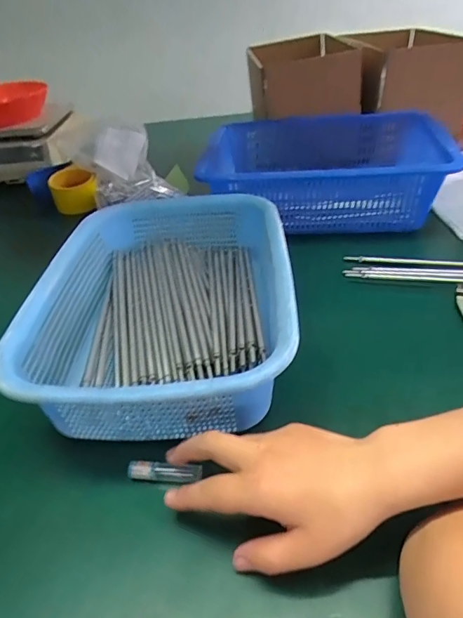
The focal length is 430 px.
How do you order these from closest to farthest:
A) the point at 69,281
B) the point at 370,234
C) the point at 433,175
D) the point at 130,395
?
the point at 130,395
the point at 69,281
the point at 433,175
the point at 370,234

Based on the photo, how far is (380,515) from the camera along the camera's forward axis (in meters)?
0.25

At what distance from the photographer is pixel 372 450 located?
258 mm

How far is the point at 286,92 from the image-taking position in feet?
2.72

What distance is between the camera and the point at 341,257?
0.57 m

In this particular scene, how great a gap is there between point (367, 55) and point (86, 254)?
0.54 meters

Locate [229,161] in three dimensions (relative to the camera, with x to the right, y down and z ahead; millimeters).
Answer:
(-4, -256, 746)

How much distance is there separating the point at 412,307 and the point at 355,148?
414 millimetres

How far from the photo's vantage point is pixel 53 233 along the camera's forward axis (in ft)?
2.88

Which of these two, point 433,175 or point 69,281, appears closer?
point 69,281

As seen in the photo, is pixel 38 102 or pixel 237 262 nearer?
pixel 237 262

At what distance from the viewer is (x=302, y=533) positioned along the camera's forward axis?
25.4 centimetres

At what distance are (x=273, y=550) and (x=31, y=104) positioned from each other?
0.91m

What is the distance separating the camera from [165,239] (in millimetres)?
576

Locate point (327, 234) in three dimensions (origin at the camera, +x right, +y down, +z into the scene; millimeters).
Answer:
(140, -108, 623)

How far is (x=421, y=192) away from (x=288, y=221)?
0.18 metres

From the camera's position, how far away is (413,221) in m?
0.59

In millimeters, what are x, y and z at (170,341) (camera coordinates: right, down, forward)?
(-59, 31, 408)

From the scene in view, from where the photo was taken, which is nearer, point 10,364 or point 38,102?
point 10,364

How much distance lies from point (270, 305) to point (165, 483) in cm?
17.5

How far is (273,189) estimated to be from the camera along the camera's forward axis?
1.858ft

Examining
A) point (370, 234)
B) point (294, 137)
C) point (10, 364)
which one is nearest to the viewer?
point (10, 364)

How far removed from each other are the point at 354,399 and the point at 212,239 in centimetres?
28.8
